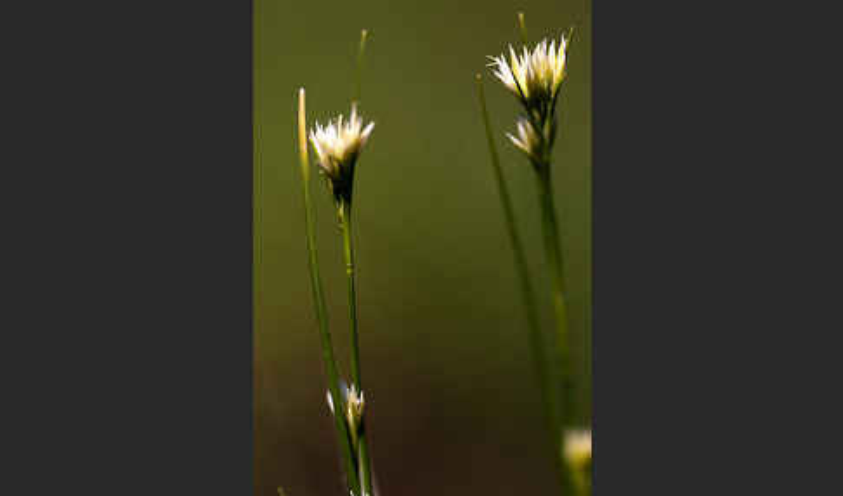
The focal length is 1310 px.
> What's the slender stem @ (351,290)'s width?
approximately 1 millimeter
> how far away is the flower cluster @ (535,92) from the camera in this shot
approximately 191 millimeters
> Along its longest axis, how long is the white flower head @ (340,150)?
approximately 14 millimeters
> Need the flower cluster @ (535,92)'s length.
approximately 18 millimeters
